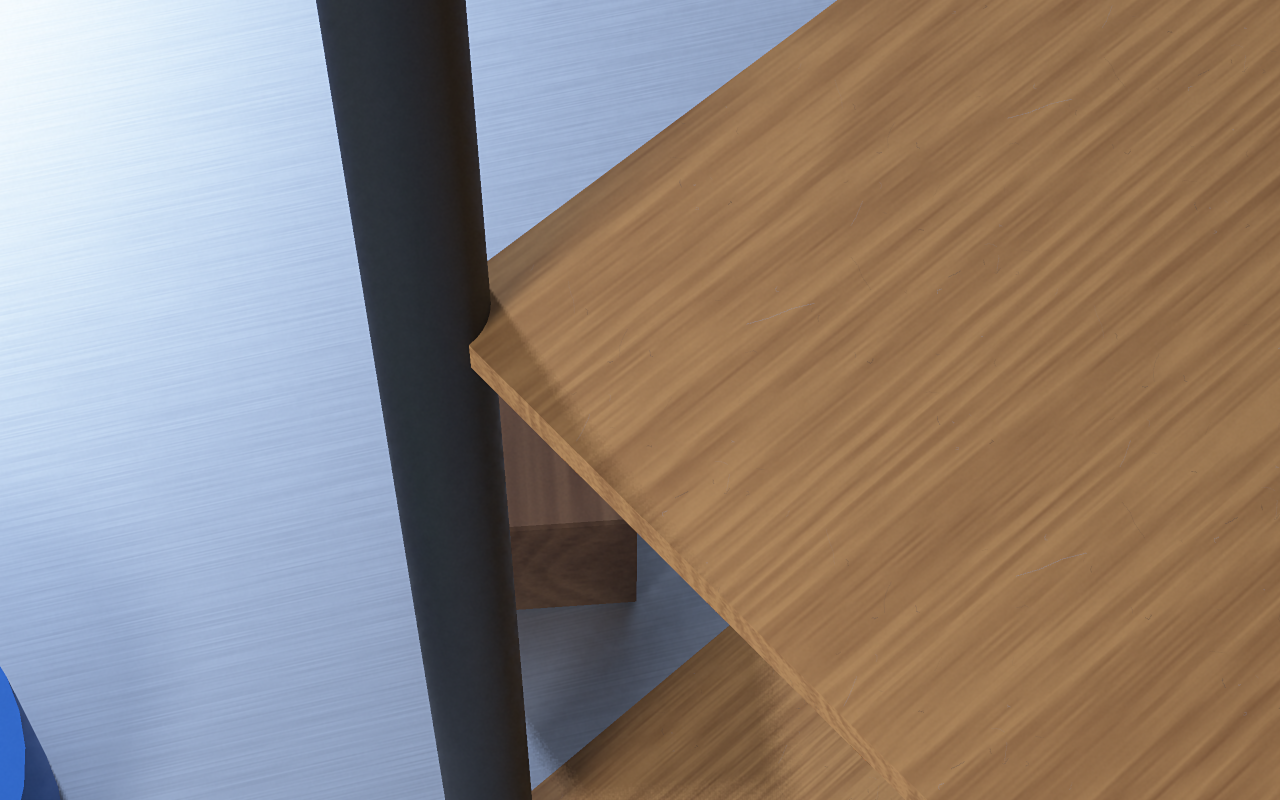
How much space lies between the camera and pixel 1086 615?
1.334 ft

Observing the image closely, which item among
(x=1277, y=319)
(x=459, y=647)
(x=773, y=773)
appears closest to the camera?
(x=1277, y=319)

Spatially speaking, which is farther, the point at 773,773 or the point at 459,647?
the point at 773,773

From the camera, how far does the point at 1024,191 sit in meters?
0.443

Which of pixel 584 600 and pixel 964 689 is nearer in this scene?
pixel 964 689

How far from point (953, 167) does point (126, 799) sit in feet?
0.985

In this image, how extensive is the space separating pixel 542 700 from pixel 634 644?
0.027 metres

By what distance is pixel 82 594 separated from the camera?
67.6 centimetres

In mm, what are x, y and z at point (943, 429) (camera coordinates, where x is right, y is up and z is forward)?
(47, -5, 422)

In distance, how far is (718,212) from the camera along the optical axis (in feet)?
1.447

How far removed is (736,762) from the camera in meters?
0.647

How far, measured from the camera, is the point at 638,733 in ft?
2.136

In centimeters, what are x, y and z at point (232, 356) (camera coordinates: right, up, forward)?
(-10.7, 1.1, 70.9)

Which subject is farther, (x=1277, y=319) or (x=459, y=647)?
(x=459, y=647)

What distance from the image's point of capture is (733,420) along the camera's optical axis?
1.386 ft

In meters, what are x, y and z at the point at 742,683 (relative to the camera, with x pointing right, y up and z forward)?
(0.025, -0.069, 0.657)

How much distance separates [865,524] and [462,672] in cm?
14.5

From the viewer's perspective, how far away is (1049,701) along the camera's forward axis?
400 millimetres

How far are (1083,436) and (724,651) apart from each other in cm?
25.1

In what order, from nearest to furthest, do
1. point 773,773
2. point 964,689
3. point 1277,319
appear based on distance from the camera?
point 964,689
point 1277,319
point 773,773

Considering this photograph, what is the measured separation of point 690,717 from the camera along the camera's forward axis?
65.3cm

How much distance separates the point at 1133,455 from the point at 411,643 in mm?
288

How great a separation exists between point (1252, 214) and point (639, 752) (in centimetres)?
25.7
